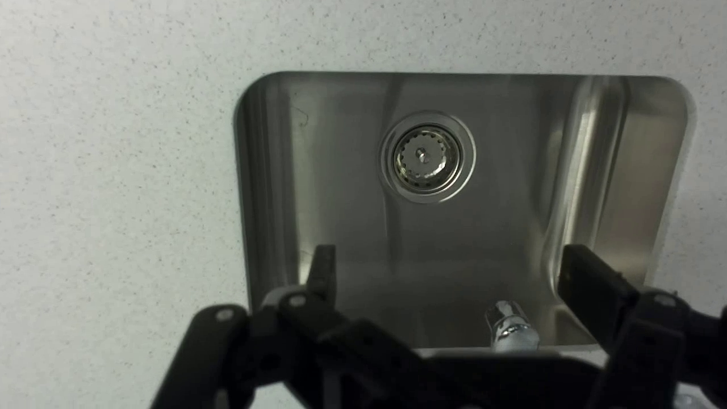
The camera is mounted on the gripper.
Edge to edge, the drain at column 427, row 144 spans 12 cm.
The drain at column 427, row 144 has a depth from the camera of 52 cm.
